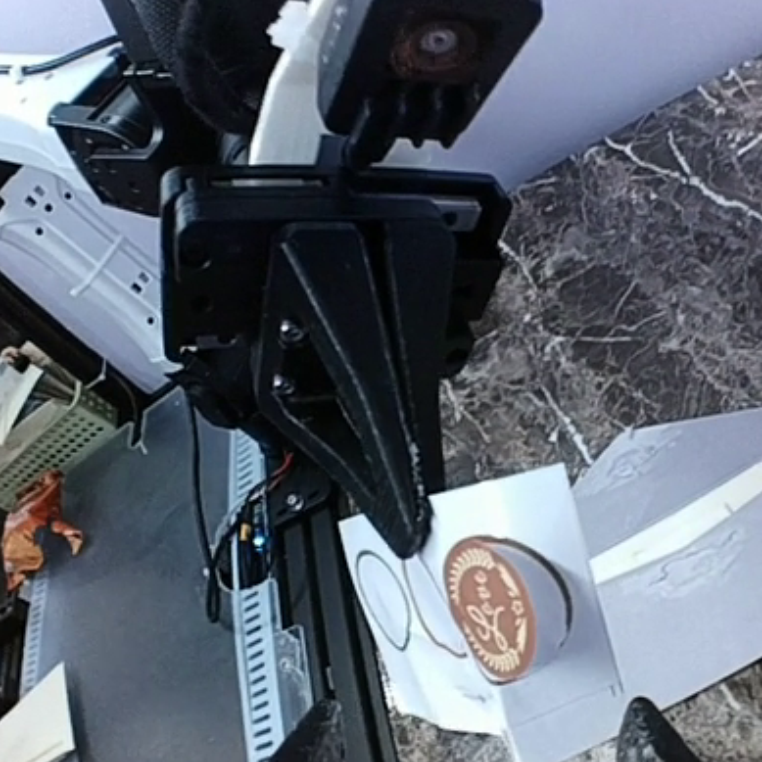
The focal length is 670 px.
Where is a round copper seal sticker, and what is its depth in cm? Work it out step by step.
Position in the image: (490, 604)
Opposite edges: (458, 544), (527, 669)
Span in the image = sqrt((527 - 458)^2 + (669 - 544)^2) = 143 px
Real span: about 2.9 cm
Distance from the camera = focal length * real span / span in the image = 670 * 2.9 / 143 = 13.6 cm
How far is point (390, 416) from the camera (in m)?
0.148
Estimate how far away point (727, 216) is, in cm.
51.4
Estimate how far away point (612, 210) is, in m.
0.583
